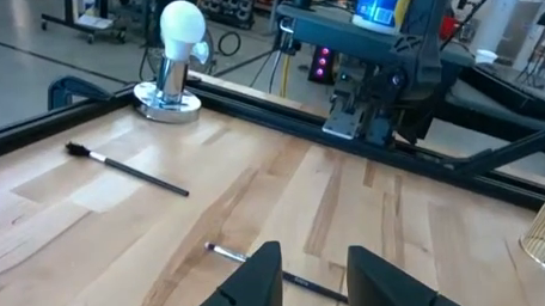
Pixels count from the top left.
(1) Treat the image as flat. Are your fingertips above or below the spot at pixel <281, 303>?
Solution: above
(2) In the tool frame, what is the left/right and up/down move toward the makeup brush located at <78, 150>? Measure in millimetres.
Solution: 236 millimetres left; 43 millimetres down
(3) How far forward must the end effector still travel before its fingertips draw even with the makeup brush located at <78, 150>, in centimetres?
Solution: 31.3 centimetres
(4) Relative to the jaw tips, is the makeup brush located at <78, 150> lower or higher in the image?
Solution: higher
